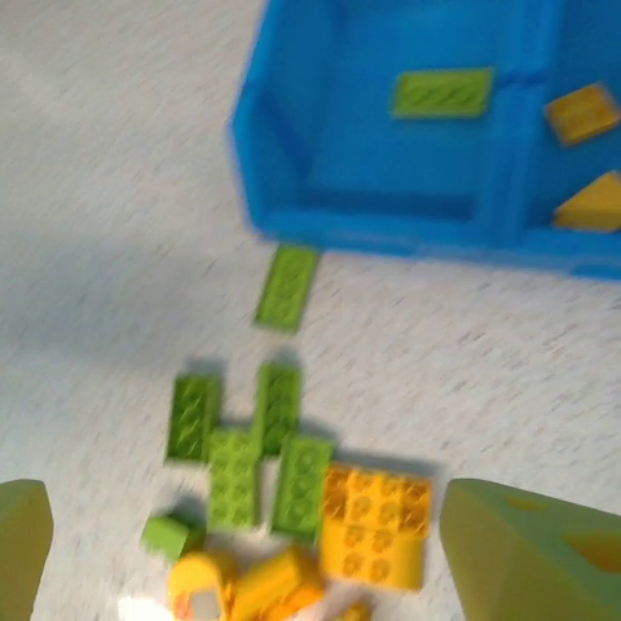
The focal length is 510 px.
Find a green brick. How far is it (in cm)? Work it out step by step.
Pixel: (285, 294)
Edge pixels: (265, 281), (309, 294)
Span in pixels = √((309 − 265)² + (294 − 281)²) = 46 px
Physical span ≈ 3.5 cm
Distance = focal length × physical span ÷ span in pixels = 510 × 3.5 ÷ 46 = 38.8 cm
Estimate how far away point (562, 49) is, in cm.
35.0
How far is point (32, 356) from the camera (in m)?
0.459
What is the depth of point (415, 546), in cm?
29.4
